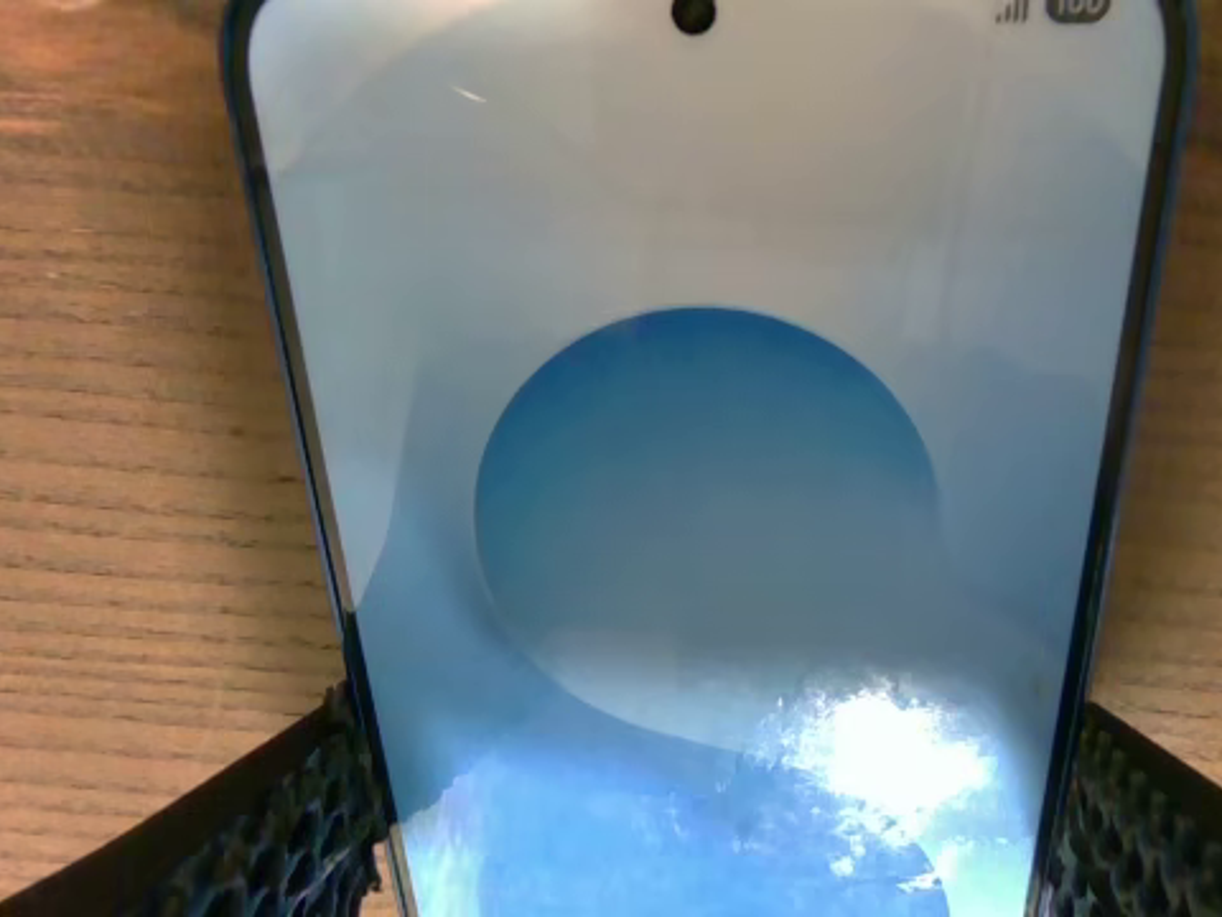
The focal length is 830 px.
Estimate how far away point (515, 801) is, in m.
0.09
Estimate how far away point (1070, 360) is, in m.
0.07
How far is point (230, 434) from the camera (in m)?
0.08
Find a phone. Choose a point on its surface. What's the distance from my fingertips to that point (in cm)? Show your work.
Where the fingertips would meet: at (710, 752), depth: about 9.5 cm
Phone: at (709, 253), depth: about 7.0 cm
Forward = object depth - fingertip depth = 7.0 - 9.5 = -2.5 cm
Right of the fingertips: about 0.0 cm
Down from the fingertips: about -5.1 cm
Straight-line distance = sqrt(forward^2 + right^2 + down^2) = sqrt((-2.5)^2 + 0.0^2 + (-5.1)^2) = 5.7 cm
